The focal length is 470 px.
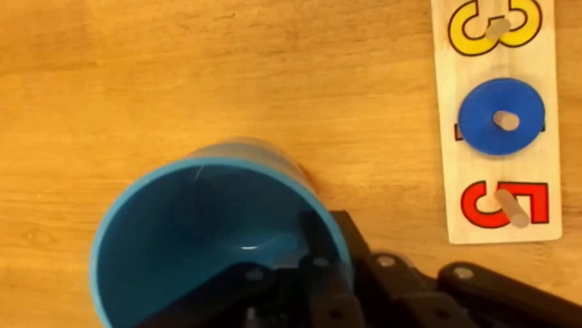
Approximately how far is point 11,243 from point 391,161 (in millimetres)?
315

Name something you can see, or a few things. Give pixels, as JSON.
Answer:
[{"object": "blue cup", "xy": [195, 235]}]

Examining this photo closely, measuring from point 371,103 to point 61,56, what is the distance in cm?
22.4

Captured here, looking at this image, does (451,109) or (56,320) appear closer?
(451,109)

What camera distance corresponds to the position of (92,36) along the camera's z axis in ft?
1.064

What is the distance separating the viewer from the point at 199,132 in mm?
314

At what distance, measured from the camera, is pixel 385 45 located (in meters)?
0.276

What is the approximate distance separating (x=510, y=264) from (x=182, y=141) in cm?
21.5

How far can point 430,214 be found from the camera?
11.11 inches

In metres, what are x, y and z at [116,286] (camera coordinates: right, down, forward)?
(-0.056, 0.039, 0.146)

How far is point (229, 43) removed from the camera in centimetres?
30.0

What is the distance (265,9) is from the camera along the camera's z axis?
0.954 ft

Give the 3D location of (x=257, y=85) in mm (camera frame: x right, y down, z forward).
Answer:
(-22, -49, 299)

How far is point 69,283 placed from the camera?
36.5cm

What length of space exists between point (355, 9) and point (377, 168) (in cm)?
9.2

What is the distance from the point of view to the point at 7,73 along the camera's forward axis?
34.8 cm

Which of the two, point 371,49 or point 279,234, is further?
point 371,49

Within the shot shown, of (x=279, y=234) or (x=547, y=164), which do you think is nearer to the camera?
(x=279, y=234)
